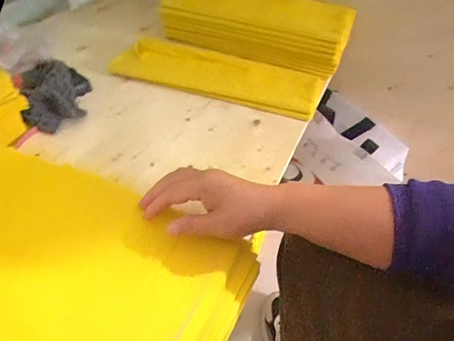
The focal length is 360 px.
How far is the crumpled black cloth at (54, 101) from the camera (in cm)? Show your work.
Opposite edges: (52, 59), (52, 134)
Physical size ≈ 12.0 cm
Size in the image = 134 - 59 = 75 px
Depth = focal length · physical size / size in the image = 360 · 12.0 / 75 = 57.6 cm
